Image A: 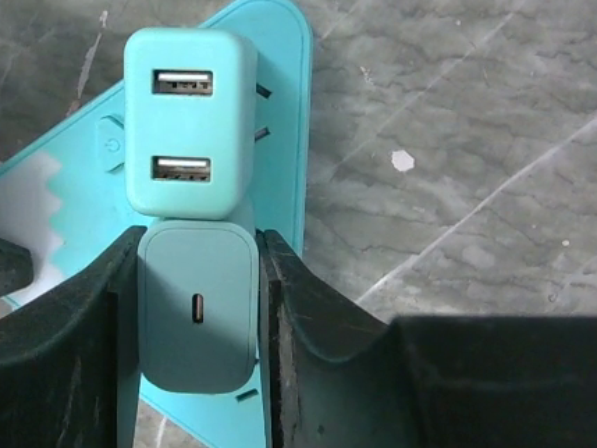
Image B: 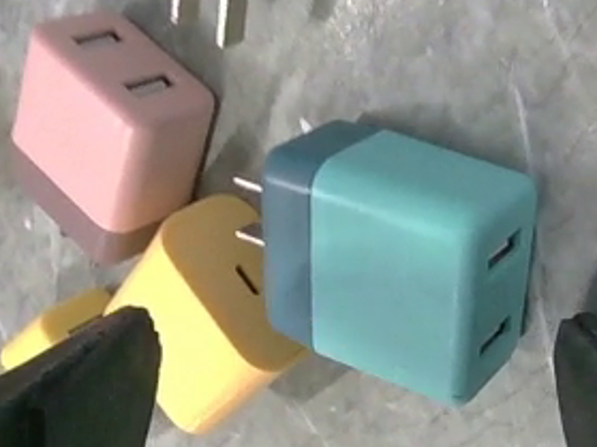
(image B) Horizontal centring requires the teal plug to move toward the left.
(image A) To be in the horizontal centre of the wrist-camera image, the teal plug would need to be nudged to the right.
